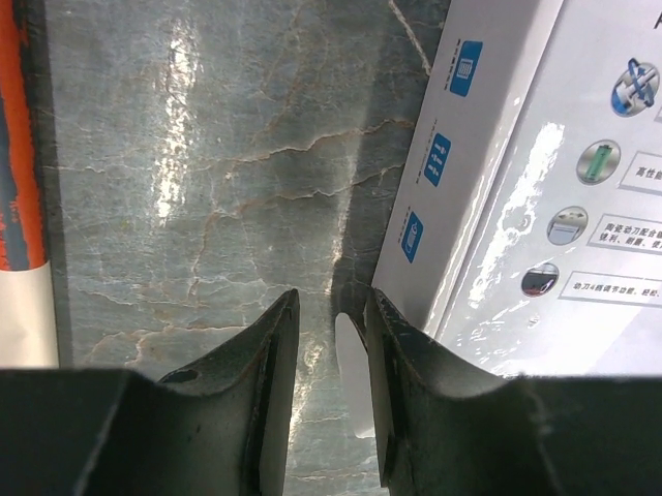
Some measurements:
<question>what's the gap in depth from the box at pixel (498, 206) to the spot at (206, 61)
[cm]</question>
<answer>2.5 centimetres</answer>
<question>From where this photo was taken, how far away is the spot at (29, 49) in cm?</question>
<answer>13.0 centimetres</answer>
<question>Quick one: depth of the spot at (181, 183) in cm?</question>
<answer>16.0 centimetres</answer>
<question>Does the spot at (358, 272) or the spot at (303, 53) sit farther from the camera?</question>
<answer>the spot at (358, 272)</answer>
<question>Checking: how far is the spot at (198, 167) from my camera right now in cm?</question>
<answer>15.8 centimetres</answer>
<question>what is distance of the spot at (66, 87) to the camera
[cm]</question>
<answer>13.8 centimetres</answer>
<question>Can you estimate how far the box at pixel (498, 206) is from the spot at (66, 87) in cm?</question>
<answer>14.8 centimetres</answer>
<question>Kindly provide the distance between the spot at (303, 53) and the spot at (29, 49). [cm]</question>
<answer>8.9 centimetres</answer>
